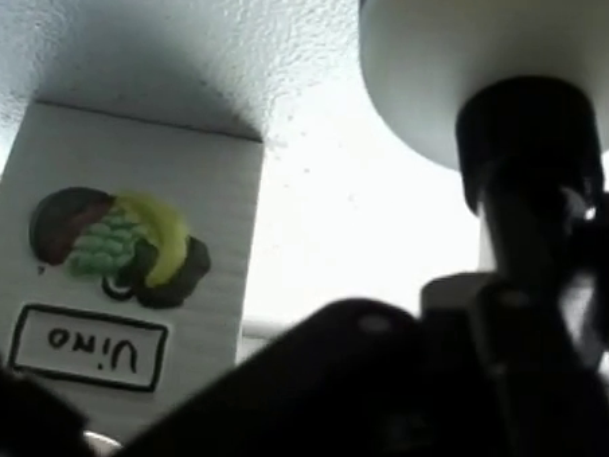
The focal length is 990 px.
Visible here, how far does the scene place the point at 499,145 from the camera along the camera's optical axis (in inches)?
6.50

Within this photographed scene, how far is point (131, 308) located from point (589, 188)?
0.907ft

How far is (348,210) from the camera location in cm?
50.1

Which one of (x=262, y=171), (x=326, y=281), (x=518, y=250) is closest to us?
(x=518, y=250)

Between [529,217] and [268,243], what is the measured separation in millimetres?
381

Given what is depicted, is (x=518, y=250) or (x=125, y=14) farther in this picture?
(x=125, y=14)

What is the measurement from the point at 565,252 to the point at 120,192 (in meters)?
0.31

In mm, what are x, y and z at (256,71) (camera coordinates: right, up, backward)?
(-21, 68, -425)

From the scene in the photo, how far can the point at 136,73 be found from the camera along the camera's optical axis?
433 millimetres

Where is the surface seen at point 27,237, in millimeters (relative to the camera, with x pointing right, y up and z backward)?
(-113, -3, -417)

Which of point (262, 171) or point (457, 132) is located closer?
point (457, 132)

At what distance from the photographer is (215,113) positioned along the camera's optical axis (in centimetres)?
45.0

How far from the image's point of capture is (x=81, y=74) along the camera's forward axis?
436 mm

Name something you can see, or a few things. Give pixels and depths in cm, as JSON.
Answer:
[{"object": "box", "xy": [112, 200], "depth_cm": 43.0}]

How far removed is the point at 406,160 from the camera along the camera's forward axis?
46.6cm

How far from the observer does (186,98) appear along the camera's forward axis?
1.453 feet

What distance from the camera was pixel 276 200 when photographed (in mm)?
499

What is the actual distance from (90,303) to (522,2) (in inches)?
10.92
